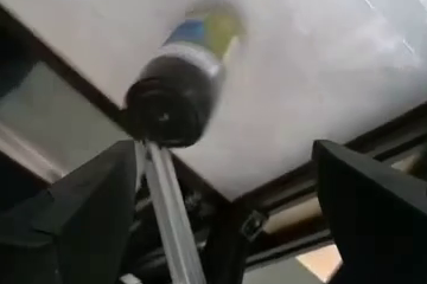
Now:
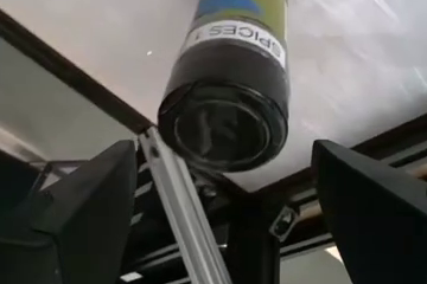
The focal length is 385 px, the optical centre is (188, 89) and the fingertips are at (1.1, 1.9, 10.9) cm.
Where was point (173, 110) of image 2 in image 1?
[130, 98]
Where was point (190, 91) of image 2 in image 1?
[141, 86]
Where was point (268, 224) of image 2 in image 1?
[239, 225]
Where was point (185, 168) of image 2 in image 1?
[173, 174]
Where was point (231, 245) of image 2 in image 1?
[208, 243]
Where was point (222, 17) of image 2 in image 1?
[179, 41]
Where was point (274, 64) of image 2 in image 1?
[203, 73]
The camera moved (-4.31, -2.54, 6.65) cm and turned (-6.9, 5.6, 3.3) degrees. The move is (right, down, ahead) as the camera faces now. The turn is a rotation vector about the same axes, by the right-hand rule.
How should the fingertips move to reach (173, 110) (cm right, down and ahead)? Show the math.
Match in image 1: (130, 98)
Lens distortion: small
Without the rotation = (130, 98) rotated by (6.9, -5.6, -3.3) degrees = (90, 56)
Shift in x = 90 - 173 = -83 px
Pixels from centre = 90 - 188 = -98 px
Depth = (focal length × move right - pixels from centre × move ahead) / shift = (385 × (-4.31) - (-98) × 6.65) / (-83) = (-1659.35 - (-651.7)) / (-83) = -1007.65 / (-83) = 12.1 cm
Right of the camera = (x - centre x) × depth / focal length = (173 - 188) × 12.1 / 385 = -0.5 cm
Down from the camera = (y - centre y) × depth / focal length = (110 - 89) × 12.1 / 385 = 0.7 cm
Offset = (right, down, depth) - fingertips = (-0.5, 0.7, 12.1) - (1.1, 1.9, 10.9) = (-1.6, -1.2, 1.2) cm
Between the fingers? no
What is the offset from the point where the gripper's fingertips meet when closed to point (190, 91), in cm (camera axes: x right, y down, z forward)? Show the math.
Match in image 1: (141, 86)
Lens distortion: small
Without the rotation = (141, 86) rotated by (6.9, -5.6, -3.3) degrees = (100, 43)
Shift in x = 100 - 190 = -90 px
Pixels from centre = 100 - 188 = -88 px
Depth = (focal length × move right - pixels from centre × move ahead) / shift = (385 × (-4.31) - (-88) × 6.65) / (-90) = (-1659.35 - (-585.2)) / (-90) = -1074.15 / (-90) = 11.9 cm
Right of the camera = (x - centre x) × depth / focal length = (190 - 188) × 11.9 / 385 = 0.1 cm
Down from the camera = (y - centre y) × depth / focal length = (91 - 89) × 11.9 / 385 = 0.1 cm
Offset = (right, down, depth) - fingertips = (0.1, 0.1, 11.9) - (1.1, 1.9, 10.9) = (-1.0, -1.8, 1.0) cm
Between the fingers? no
